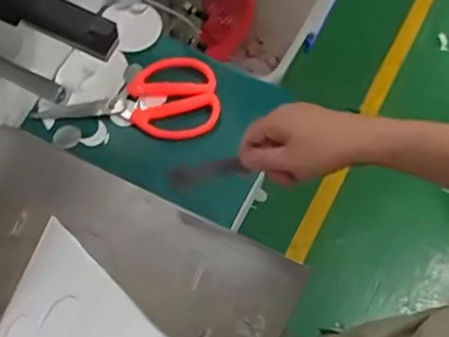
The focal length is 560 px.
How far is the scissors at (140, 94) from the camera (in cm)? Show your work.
Edges: (37, 109), (221, 109)
Actual size across the line of sight ≈ 22.5 cm
Apparent size = 221 − 37 = 184 px
Distance from the camera = focal length × actual size / apparent size = 560 × 22.5 / 184 = 68.5 cm
